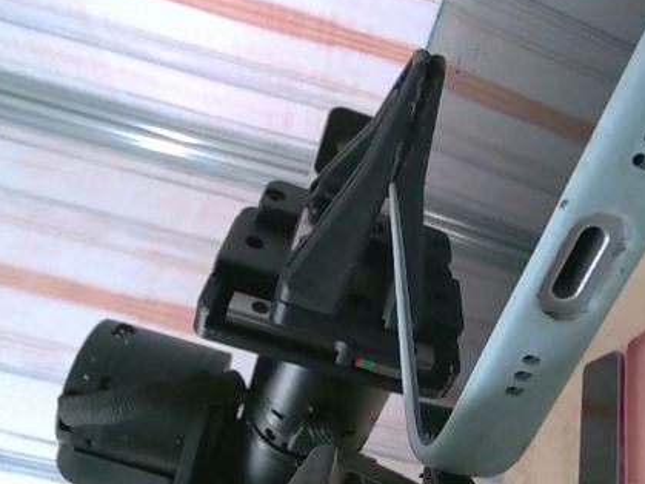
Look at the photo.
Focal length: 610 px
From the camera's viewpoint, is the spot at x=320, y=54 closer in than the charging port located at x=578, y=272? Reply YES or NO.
NO.

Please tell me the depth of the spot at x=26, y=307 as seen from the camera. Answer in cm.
84.4 centimetres.

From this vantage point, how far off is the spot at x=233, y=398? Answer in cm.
25.0 centimetres.

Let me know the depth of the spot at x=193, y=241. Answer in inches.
35.2 inches.

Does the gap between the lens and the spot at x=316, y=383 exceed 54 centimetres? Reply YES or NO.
NO.

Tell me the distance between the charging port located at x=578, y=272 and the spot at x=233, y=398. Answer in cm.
20.1 centimetres.

